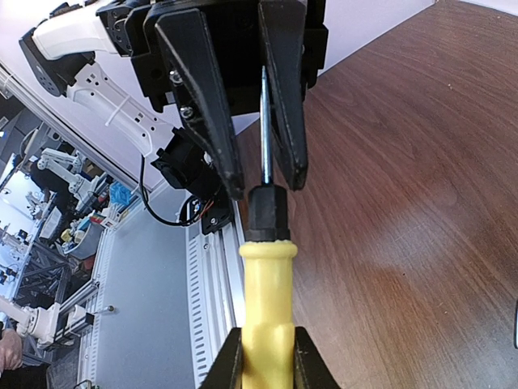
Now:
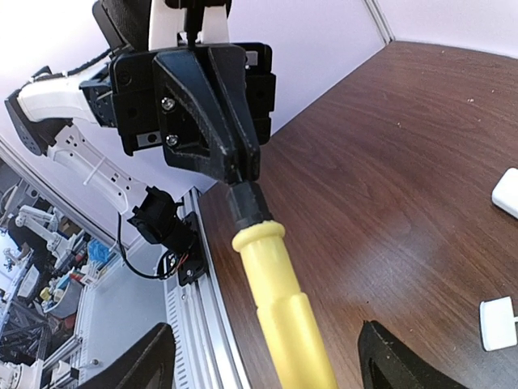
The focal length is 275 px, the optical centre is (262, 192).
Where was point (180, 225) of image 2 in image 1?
[207, 169]
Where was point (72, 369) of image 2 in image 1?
[87, 314]
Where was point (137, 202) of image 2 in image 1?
[163, 143]
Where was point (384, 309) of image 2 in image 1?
[420, 284]
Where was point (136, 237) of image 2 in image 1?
[159, 180]
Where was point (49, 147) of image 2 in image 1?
[69, 86]
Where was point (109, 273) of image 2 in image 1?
[130, 216]
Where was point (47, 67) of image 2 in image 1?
[65, 4]
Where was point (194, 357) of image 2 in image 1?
[212, 312]
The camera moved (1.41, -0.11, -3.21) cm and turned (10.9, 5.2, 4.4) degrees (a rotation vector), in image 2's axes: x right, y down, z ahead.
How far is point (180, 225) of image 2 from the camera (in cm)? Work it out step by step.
In image 1: (207, 169)
Lens distortion: small
Without the rotation = (207, 169) rotated by (-10.9, -5.2, -4.4) degrees = (181, 227)
Disparity in y = 227 - 225 = 2 px, too small to triangulate
Depth ~ 51.8 cm
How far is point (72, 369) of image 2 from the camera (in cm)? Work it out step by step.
In image 1: (87, 314)
Lens distortion: too large to triangulate
Depth ~ 48.0 cm
